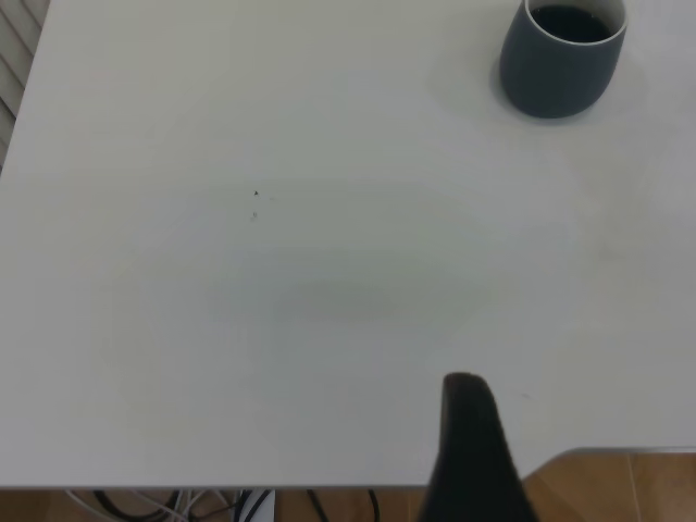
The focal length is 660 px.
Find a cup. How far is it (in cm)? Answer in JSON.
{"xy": [561, 48], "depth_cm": 51.2}
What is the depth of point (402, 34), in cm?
62.9
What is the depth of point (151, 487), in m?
0.46
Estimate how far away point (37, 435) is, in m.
0.47
